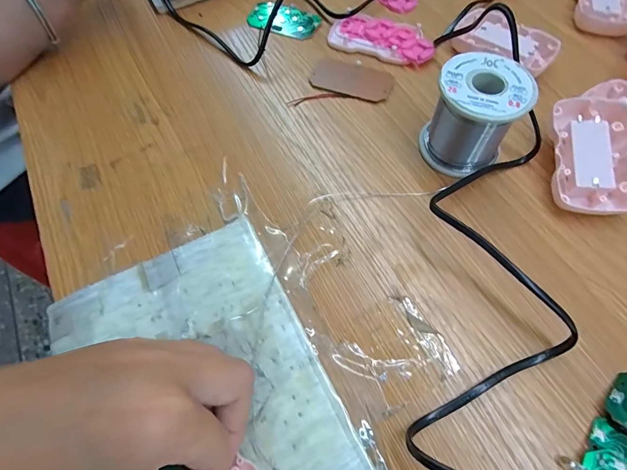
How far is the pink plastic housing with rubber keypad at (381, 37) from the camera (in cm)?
35.2
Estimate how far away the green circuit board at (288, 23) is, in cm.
37.6
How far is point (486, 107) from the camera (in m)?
0.239
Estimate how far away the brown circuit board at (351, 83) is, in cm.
33.4
